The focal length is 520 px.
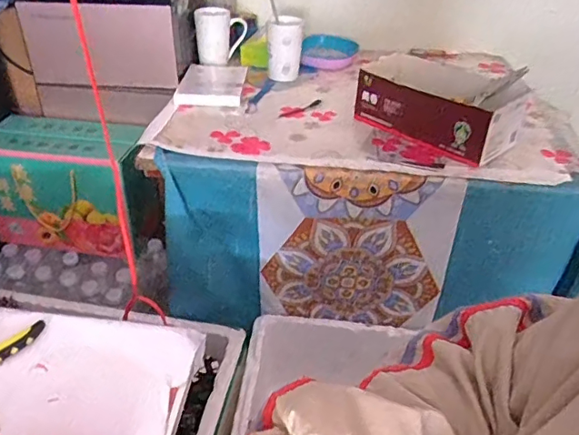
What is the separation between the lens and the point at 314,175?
80.3 cm

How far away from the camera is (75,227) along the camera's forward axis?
3.428 feet

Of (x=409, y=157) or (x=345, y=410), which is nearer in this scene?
(x=345, y=410)

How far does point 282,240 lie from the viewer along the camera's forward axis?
0.877 metres

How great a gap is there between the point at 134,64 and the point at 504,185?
2.256 ft

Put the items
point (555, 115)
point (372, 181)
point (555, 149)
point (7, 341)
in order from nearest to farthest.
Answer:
1. point (7, 341)
2. point (372, 181)
3. point (555, 149)
4. point (555, 115)

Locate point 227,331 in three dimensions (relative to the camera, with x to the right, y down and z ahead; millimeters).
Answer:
(-113, 208, 936)

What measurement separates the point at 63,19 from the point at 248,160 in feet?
1.529

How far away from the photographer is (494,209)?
0.804m

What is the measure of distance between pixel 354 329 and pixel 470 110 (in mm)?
427

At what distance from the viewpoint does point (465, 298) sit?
893mm

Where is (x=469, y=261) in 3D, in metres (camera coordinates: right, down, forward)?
(0.294, 0.072, 0.862)

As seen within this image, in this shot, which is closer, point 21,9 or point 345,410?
point 345,410

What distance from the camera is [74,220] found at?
1.034 m

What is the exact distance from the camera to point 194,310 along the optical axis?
98.9cm

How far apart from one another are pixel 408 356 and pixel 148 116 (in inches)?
31.50

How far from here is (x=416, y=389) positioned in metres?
0.349

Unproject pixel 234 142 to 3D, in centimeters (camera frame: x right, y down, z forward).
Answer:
(-9.2, -12.6, 86.0)

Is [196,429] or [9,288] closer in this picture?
[196,429]

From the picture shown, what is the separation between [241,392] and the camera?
850 mm

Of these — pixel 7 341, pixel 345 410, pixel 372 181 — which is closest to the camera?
pixel 345 410

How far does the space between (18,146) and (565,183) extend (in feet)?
3.143

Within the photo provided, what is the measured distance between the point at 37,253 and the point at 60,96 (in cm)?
34.5
